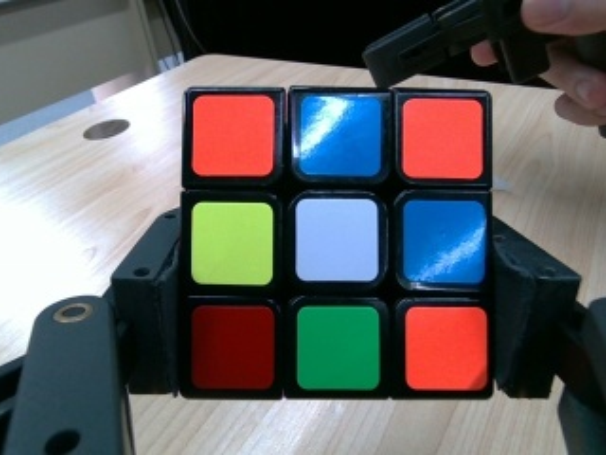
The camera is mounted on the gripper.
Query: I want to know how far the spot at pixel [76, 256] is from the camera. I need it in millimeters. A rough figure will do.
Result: 262 millimeters
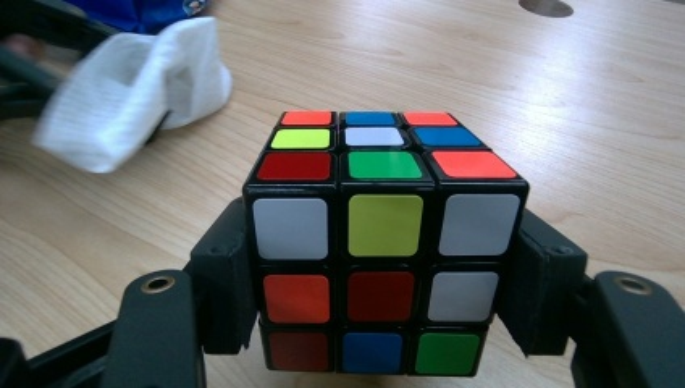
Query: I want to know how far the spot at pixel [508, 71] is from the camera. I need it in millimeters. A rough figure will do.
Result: 253 millimeters
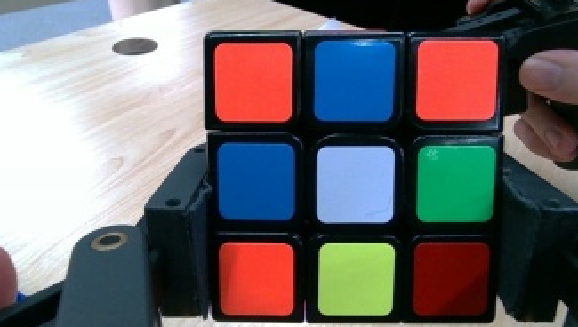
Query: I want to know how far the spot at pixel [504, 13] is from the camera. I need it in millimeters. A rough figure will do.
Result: 216 millimeters
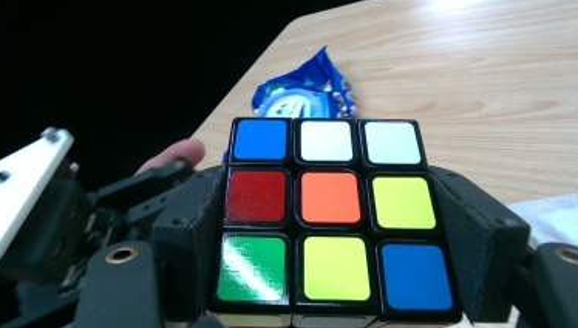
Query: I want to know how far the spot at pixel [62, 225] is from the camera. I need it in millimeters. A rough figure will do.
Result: 156 millimeters
